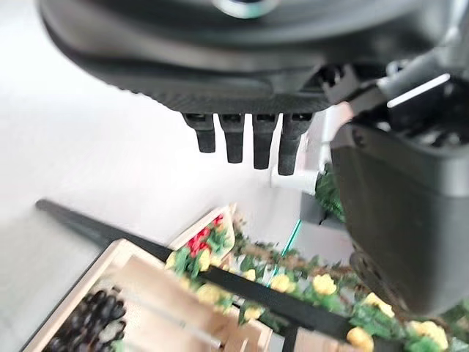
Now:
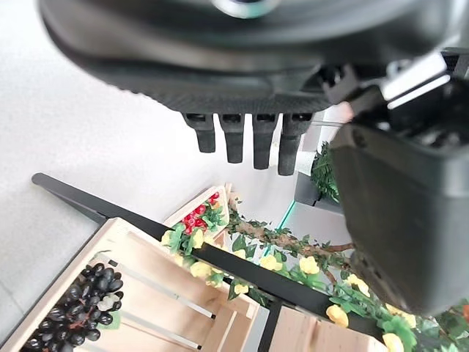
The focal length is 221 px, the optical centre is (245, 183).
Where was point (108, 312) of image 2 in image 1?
[110, 343]
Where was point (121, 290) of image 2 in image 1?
[124, 317]
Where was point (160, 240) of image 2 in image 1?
[165, 262]
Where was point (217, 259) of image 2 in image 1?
[225, 282]
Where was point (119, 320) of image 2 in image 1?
[123, 351]
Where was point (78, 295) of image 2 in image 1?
[79, 325]
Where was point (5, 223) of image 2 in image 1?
[7, 250]
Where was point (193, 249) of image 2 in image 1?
[199, 272]
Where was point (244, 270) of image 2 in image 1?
[254, 292]
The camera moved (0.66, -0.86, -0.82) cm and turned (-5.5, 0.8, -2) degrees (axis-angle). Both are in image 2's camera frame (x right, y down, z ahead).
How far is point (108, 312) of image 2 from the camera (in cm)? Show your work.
Same point in image 1: (110, 343)
Lens distortion: small
Without the rotation = (110, 343) rotated by (5.5, -0.8, 2) degrees = (109, 309)
Parallax in y = 309 − 312 = -3 px, too small to triangulate
Depth by eye ≈ 41.5 cm
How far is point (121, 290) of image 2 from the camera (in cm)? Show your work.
Same point in image 1: (124, 317)
Lens distortion: small
Without the rotation = (124, 317) rotated by (5.5, -0.8, 2) degrees = (122, 286)
Parallax in y = 286 − 290 = -4 px, too small to triangulate
Depth by eye ≈ 45.6 cm
